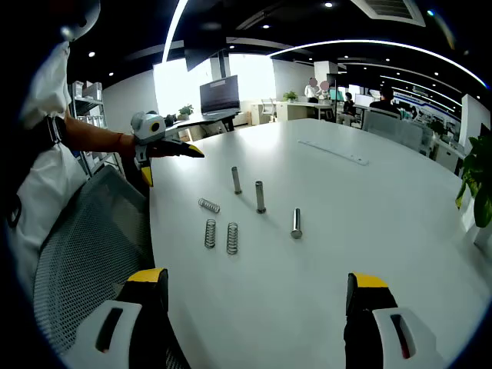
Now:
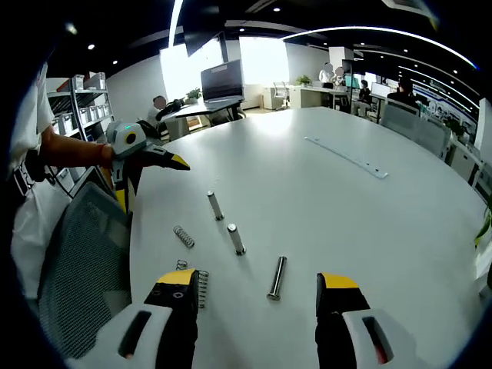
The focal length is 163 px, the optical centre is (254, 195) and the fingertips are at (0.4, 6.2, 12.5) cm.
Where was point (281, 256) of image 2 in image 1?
[295, 210]
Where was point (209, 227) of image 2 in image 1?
[230, 199]
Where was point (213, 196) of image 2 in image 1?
[235, 170]
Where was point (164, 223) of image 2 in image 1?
[183, 204]
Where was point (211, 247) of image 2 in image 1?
[235, 211]
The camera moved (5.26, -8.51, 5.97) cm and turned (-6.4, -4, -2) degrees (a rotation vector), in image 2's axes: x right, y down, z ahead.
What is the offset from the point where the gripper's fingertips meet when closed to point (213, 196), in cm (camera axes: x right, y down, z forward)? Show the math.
Same point in image 1: (235, 170)
Lens distortion: small
Corrected for the turn = (235, 170) rotated by (6.4, 4, 2) degrees = (247, 151)
Disparity in y = 151 - 196 = -45 px
Pixels from centre = 151 - 195 = -44 px
Depth = (focal length * move down - pixels from centre * move ahead) / disparity = (163 * (-8.51) - (-44) * 5.97) / (-45) = (-1387.13 - (-262.68)) / (-45) = -1124.45 / (-45) = 25.0 cm
Right of the camera = (x - centre x) * depth / focal length = (213 - 254) * 25.0 / 163 = -6.3 cm
Down from the camera = (y - centre y) * depth / focal length = (196 - 195) * 25.0 / 163 = 0.2 cm
From the fingertips = (right, down, depth) - fingertips = (-6.3, 0.2, 25.0) - (0.4, 6.2, 12.5) = (-6.7, -6.0, 12.5) cm
Between the fingers? no
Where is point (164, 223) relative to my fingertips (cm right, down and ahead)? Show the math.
Same point in image 1: (183, 204)
Lens distortion: too large to triangulate
Depth by eye ~ 28.5 cm
Right of the camera ~ -17.7 cm
Down from the camera ~ 5.4 cm
From the fingertips = (right, down, depth) - fingertips = (-17.7, 5.4, 28.5) - (0.4, 6.2, 12.5) = (-18.1, -0.8, 16.0) cm
Between the fingers? no
